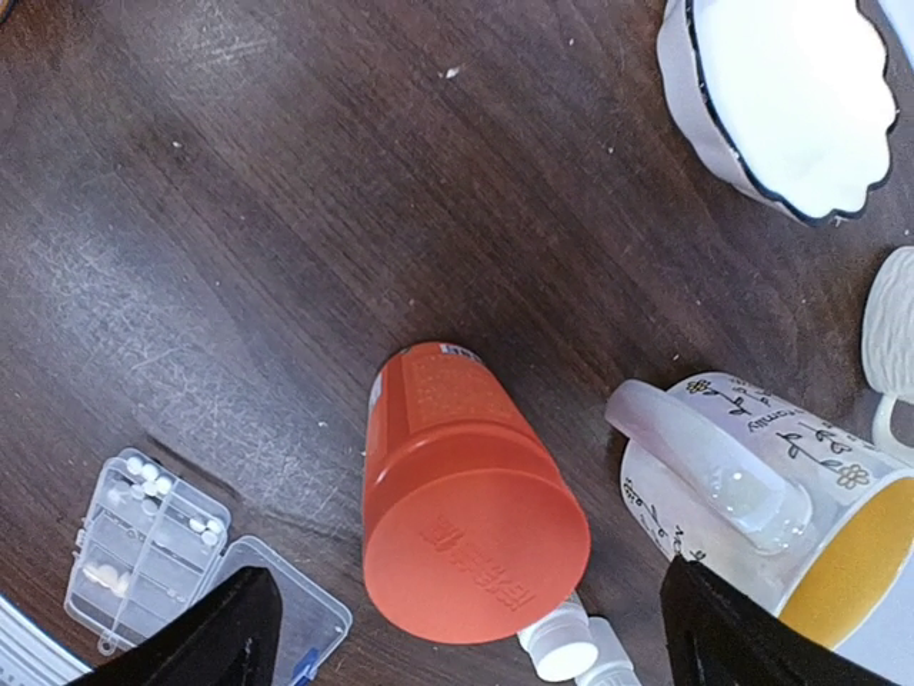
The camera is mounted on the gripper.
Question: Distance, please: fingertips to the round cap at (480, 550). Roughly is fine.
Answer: 1 centimetre.

